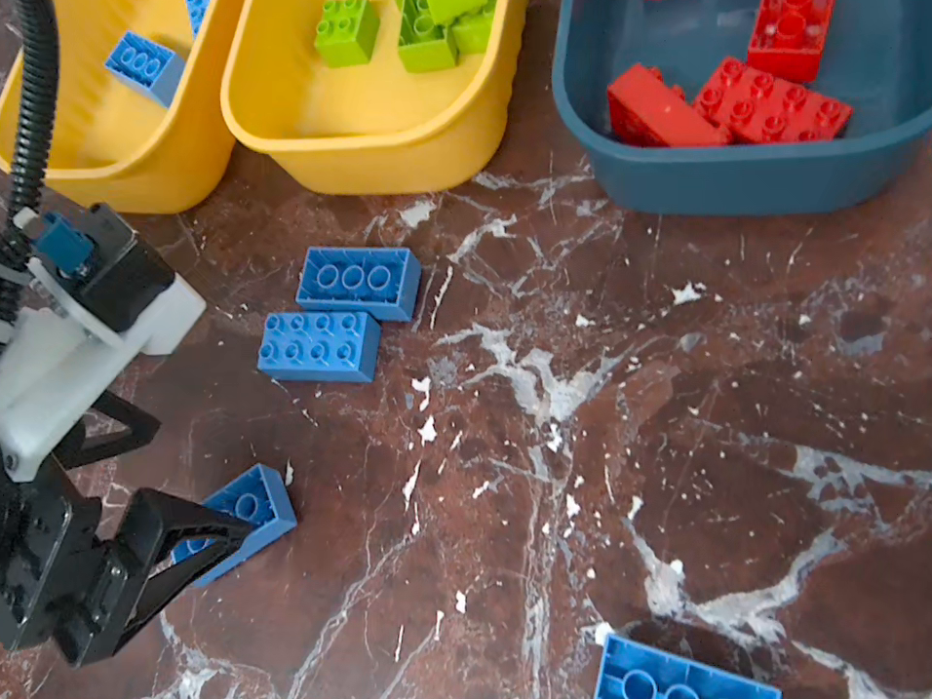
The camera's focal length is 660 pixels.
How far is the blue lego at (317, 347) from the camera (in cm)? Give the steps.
Real size ≈ 6.6 cm
Edge pixels: (261, 347), (377, 347)
Size in pixels = 377 − 261 = 116 px
Distance = focal length × real size ÷ size in pixels = 660 × 6.6 ÷ 116 = 37.6 cm
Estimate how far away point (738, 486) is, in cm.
28.7
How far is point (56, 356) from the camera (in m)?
0.242
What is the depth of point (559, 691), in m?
0.288
